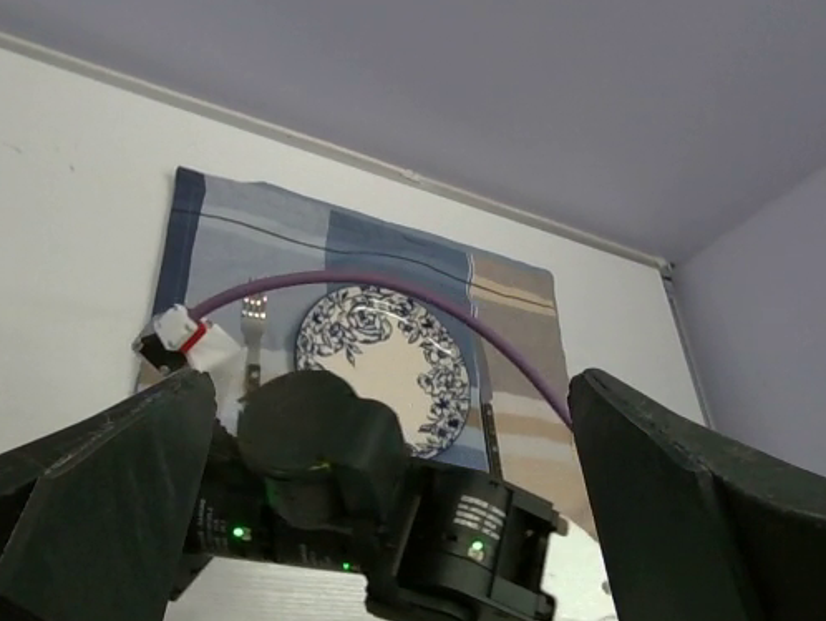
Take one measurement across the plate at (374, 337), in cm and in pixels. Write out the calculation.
True size ≈ 21.2 cm
Opposite edges: (317, 304), (467, 415)
Apparent size = sqrt((467 - 317)^2 + (415 - 304)^2) = 187 px
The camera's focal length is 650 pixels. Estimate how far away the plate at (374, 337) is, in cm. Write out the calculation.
Distance from the camera = focal length * true size / apparent size = 650 * 21.2 / 187 = 73.7 cm
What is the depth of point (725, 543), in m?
0.077
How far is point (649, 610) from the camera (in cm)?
10.2
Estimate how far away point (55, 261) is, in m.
0.612
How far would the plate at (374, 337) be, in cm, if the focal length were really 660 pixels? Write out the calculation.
Distance from the camera = focal length * true size / apparent size = 660 * 21.2 / 187 = 74.8 cm
